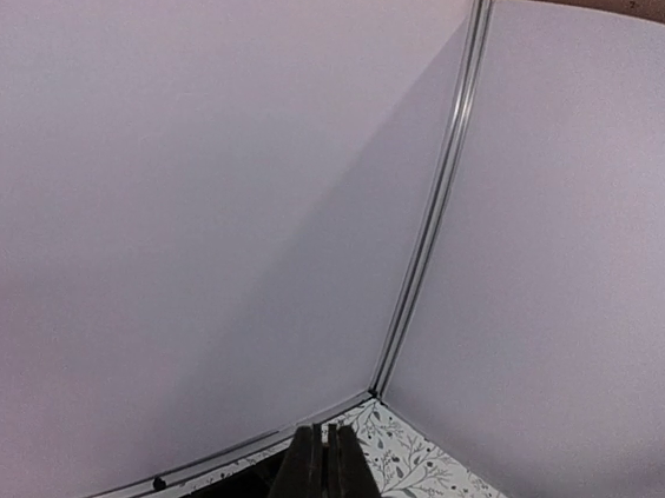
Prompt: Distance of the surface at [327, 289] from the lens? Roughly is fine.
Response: 69 cm

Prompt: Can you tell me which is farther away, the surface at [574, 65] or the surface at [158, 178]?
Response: The surface at [574, 65]

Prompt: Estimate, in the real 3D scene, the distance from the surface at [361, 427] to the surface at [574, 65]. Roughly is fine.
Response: 83 cm

